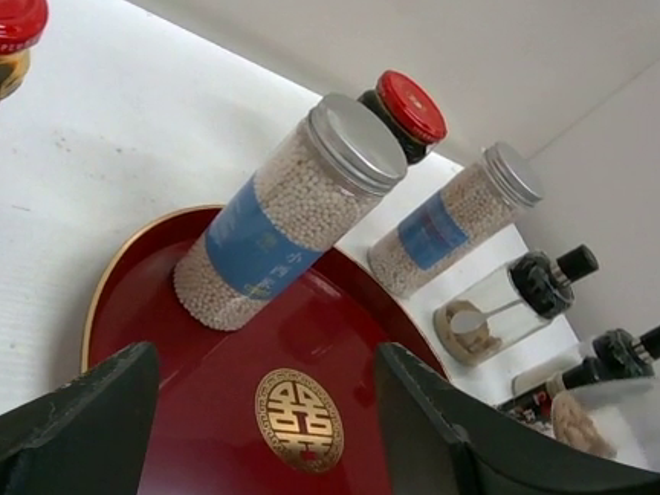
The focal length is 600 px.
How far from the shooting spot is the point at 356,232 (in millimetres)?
564

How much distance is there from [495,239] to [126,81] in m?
0.521

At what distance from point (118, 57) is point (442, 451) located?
466 millimetres

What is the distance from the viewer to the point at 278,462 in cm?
33.8

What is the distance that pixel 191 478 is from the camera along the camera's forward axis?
0.962 feet

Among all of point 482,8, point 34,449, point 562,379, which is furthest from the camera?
point 482,8

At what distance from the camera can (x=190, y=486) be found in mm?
290

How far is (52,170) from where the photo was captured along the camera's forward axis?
1.171ft

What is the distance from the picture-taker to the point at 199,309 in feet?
1.156

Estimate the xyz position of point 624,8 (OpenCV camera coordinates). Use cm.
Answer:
(35.6, -28.9, 77.1)

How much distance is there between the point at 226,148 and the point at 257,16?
8.23 inches

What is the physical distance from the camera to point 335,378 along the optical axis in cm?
41.6

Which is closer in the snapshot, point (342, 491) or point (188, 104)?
point (342, 491)

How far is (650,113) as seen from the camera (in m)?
0.855

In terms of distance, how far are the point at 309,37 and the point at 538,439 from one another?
0.647 metres

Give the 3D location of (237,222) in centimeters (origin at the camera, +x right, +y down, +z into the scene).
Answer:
(-5.1, -1.4, 32.3)

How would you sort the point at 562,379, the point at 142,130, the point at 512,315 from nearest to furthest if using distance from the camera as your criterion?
the point at 142,130, the point at 562,379, the point at 512,315

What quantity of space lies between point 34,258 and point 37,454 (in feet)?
0.871

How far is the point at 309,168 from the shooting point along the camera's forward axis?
293 mm

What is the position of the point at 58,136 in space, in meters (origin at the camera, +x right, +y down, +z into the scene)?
(-0.176, -0.072, 0.377)

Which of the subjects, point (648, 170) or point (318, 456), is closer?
point (318, 456)

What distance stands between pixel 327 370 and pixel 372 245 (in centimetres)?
18.1

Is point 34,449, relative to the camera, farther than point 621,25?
No
